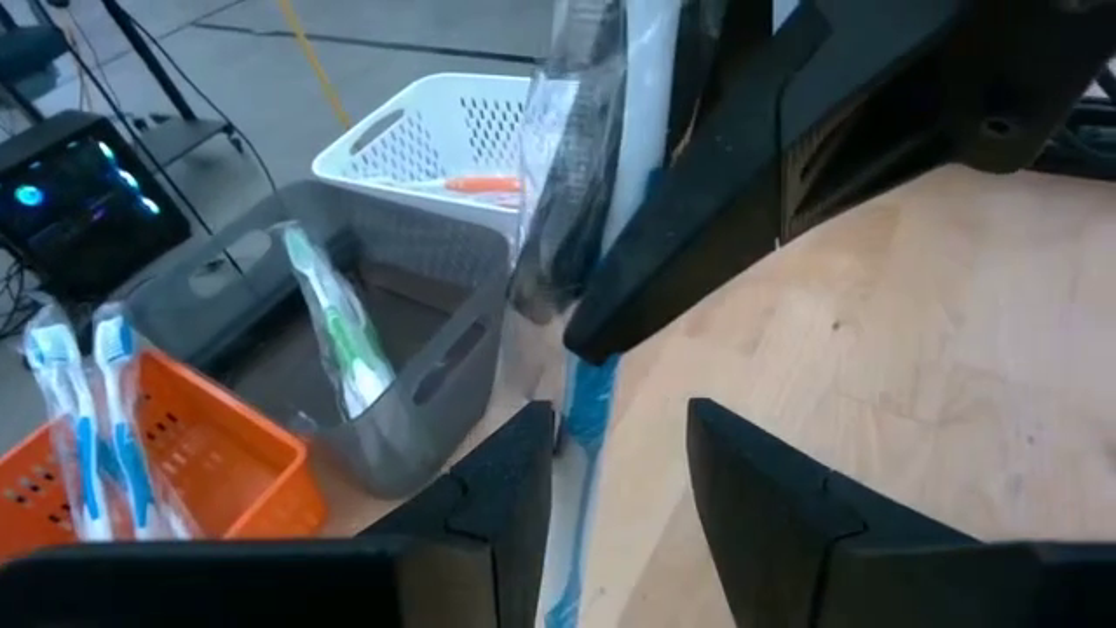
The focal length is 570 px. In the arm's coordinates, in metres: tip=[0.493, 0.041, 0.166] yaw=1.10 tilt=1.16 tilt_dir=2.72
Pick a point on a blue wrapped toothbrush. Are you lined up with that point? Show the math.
Blue wrapped toothbrush: at (585, 419)
Going straight down, the gripper lands at: (614, 418)
Error right in the picture ≈ -0.004 m
Error up in the picture ≈ -0.009 m
Picture right, in the arm's axes = (cos(yaw), sin(yaw)) = (cos(1.10), sin(1.10)) = (0.454, 0.891)
Picture up, in the arm's axes = (-sin(yaw), cos(yaw)) = (-0.891, 0.454)
Move = error right × picture right + error up × picture up = -0.004 × (0.454, 0.891) + (-0.009) × (-0.891, 0.454) = (0.006, -0.008) m
Target = tip + move = (0.493, 0.041) + (0.006, -0.008) = (0.499, 0.033) m
Distance to move = √(0.006² + (-0.008)²) = 0.010 m
Lined up (within 0.02 m)? 0.010 < 0.02, so yes
